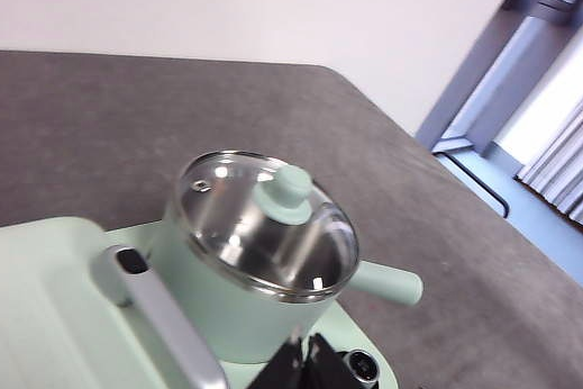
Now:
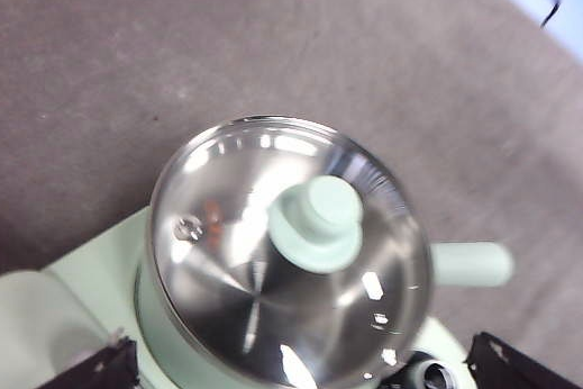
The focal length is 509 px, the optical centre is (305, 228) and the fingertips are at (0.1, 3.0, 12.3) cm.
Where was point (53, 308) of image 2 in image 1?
[95, 239]
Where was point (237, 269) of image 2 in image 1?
[230, 214]
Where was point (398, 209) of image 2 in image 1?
[335, 210]
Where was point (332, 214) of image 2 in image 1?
[295, 183]
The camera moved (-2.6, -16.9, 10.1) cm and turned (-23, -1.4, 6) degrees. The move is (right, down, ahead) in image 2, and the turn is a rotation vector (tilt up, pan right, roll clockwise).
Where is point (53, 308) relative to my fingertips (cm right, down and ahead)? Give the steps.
Same point in image 1: (95, 239)
Lens distortion: small
Without the rotation = (95, 239) rotated by (23, 1.4, -6) degrees = (87, 50)
Parallax in y = 50 - 308 = -258 px
Pixels from centre = 50 - 228 = -178 px
Depth = (focal length * move down - pixels from centre * move ahead) / parallax = (509 * (-16.9) - (-178) * 10.1) / (-258) = (-8602.1 - (-1797.8)) / (-258) = -6804.3 / (-258) = 26.4 cm
Right of the camera = (x - centre x) * depth / focal length = (53 - 305) * 26.4 / 509 = -13.1 cm
Down from the camera = (y - centre y) * depth / focal length = (308 - 228) * 26.4 / 509 = 4.1 cm
Offset = (right, down, depth) - fingertips = (-13.1, 4.1, 26.4) - (0.1, 3.0, 12.3) = (-13.2, 1.1, 14.1) cm
Would closing now pinch that exact spot? no
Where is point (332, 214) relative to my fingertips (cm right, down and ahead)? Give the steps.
Same point in image 1: (295, 183)
Lens distortion: small
Without the rotation = (295, 183) rotated by (23, 1.4, -6) degrees = (290, -42)
Parallax in y = -42 - 214 = -256 px
Pixels from centre = -42 - 228 = -270 px
Depth = (focal length * move down - pixels from centre * move ahead) / parallax = (509 * (-16.9) - (-270) * 10.1) / (-256) = (-8602.1 - (-2727)) / (-256) = -5875.1 / (-256) = 22.9 cm
Right of the camera = (x - centre x) * depth / focal length = (332 - 305) * 22.9 / 509 = 1.2 cm
Down from the camera = (y - centre y) * depth / focal length = (214 - 228) * 22.9 / 509 = -0.6 cm
Offset = (right, down, depth) - fingertips = (1.2, -0.6, 22.9) - (0.1, 3.0, 12.3) = (1.1, -3.6, 10.6) cm
Would closing now pinch that exact spot? no
